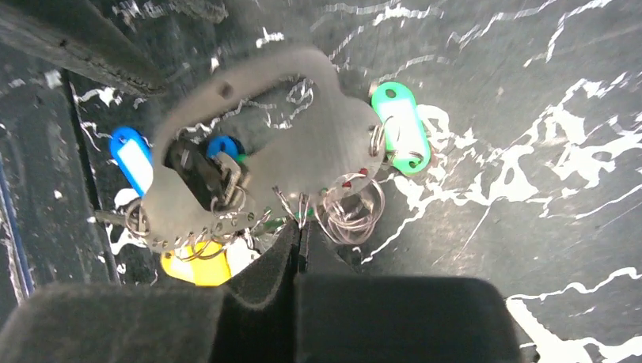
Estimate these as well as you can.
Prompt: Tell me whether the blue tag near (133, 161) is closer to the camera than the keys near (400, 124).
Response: Nope

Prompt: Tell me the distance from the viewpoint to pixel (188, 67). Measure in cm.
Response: Around 20.0 cm.

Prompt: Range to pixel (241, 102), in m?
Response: About 0.194 m from the camera.

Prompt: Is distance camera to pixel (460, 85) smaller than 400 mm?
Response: Yep

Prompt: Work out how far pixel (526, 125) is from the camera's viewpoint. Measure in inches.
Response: 6.7 in.

